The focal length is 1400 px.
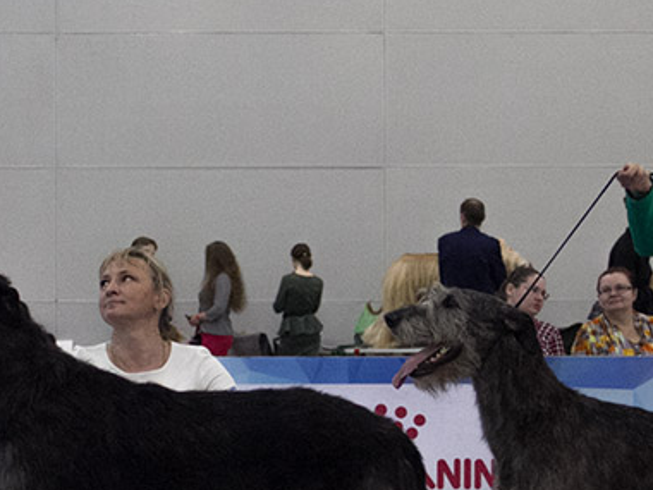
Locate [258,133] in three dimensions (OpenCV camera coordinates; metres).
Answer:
(-0.57, -0.94, 11.88)

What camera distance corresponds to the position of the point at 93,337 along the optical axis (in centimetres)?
1157

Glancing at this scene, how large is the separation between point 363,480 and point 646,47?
30.1ft

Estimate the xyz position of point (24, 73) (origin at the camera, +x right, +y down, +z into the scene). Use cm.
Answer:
(-252, -143, 1174)

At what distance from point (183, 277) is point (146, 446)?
8323 millimetres

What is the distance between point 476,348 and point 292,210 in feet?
26.6

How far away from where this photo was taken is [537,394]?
3764mm

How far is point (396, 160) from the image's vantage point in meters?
11.9

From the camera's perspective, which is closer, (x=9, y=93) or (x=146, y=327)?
(x=146, y=327)

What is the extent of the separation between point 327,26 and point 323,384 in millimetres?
5692

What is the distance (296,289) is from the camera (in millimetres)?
11199

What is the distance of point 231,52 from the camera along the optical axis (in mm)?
11877

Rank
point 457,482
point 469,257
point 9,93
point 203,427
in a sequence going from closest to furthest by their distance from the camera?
point 203,427, point 457,482, point 469,257, point 9,93

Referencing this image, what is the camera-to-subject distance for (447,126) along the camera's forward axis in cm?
1193

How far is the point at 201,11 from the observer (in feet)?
38.9

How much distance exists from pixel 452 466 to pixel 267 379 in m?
0.99

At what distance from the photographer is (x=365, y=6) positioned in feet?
39.1

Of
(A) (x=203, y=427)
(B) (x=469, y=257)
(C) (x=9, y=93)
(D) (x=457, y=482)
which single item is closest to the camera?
(A) (x=203, y=427)

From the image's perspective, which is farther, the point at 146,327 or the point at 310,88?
the point at 310,88

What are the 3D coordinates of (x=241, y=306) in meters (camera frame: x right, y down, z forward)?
(-0.70, 0.51, 11.55)

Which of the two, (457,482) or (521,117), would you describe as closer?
(457,482)

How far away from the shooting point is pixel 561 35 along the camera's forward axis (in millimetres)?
12052

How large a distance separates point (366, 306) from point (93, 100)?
2.86 meters
